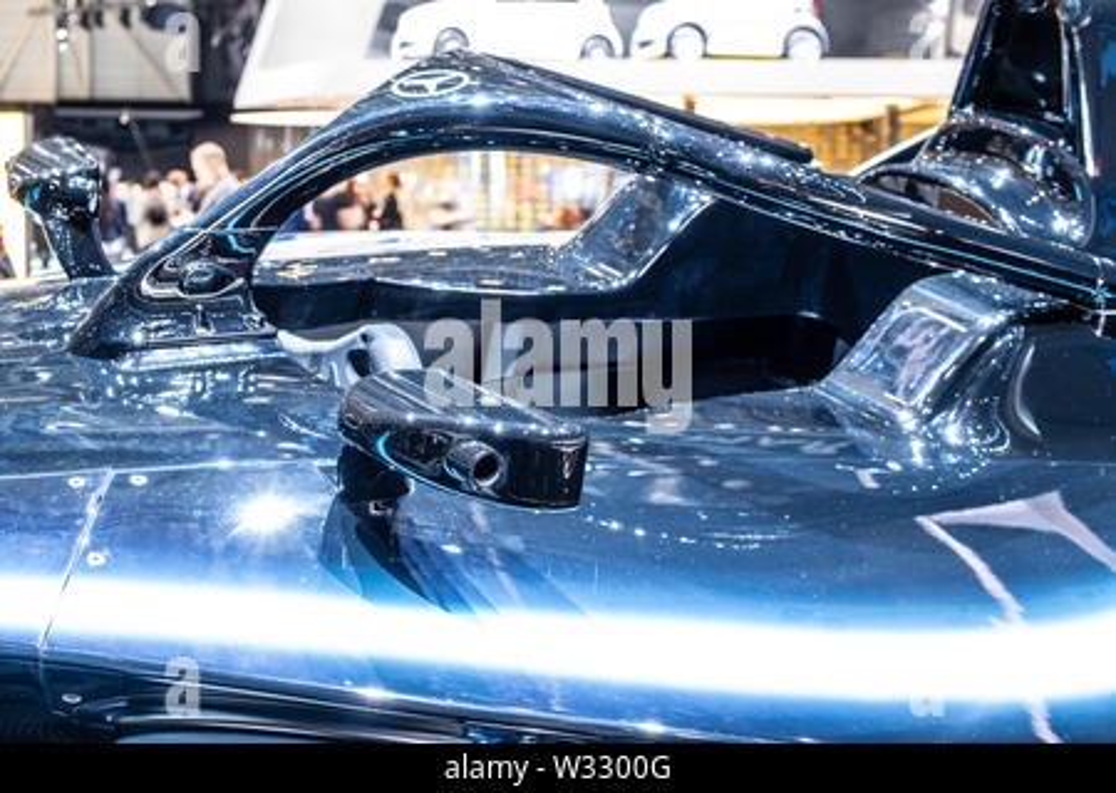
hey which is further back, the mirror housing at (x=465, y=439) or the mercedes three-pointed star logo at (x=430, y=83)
The mercedes three-pointed star logo.
